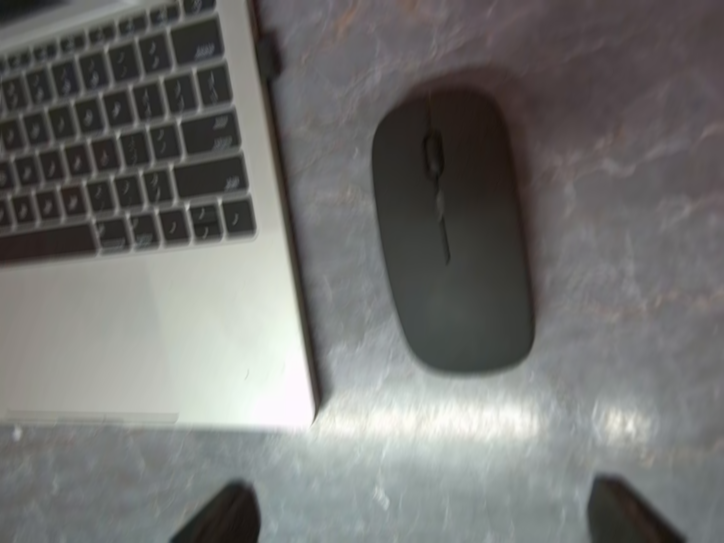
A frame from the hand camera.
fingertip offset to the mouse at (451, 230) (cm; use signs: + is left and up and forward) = (-1.2, 2.5, 9.1)
